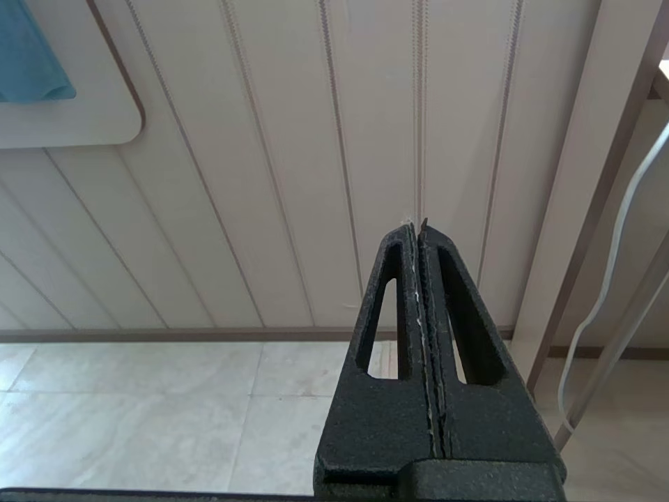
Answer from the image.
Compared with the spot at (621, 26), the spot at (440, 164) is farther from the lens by 25.4 centimeters.
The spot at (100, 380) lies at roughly 100.3 centimeters from the camera.
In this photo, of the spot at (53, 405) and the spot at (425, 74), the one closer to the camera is the spot at (425, 74).
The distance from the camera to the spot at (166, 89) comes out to 62.4 centimeters.
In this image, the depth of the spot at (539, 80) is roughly 56.1 centimeters.
